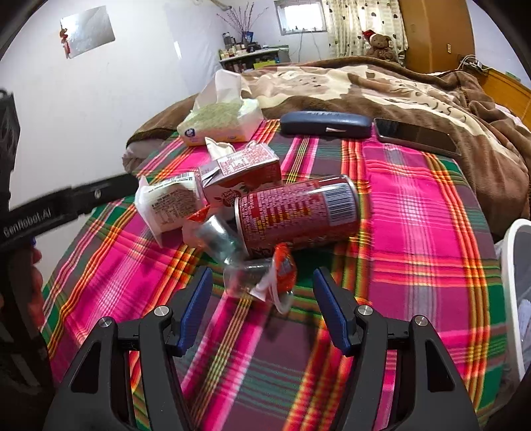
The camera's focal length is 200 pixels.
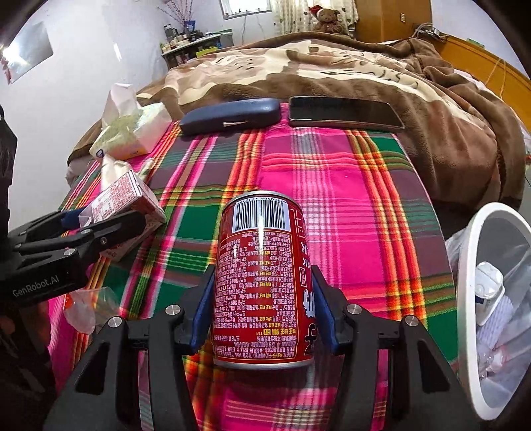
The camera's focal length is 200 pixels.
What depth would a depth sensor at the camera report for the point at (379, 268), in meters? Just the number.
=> 0.119
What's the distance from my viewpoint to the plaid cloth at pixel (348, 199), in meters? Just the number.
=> 0.156
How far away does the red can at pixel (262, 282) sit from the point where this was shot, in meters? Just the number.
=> 0.081
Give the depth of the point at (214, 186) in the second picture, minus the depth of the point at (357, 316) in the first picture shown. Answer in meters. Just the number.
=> 0.124
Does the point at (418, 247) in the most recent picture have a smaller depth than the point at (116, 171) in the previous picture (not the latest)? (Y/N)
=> Y
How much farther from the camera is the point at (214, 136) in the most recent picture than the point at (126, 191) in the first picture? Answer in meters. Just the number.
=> 0.123
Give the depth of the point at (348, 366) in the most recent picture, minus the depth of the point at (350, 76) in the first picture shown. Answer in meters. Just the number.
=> -0.708
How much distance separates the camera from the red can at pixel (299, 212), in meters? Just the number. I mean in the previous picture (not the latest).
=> 0.131
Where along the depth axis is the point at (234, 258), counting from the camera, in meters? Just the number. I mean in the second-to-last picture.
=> 0.147
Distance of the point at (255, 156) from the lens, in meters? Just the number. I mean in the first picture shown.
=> 0.176
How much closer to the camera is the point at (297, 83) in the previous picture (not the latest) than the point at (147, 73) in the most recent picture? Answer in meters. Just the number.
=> 0.593
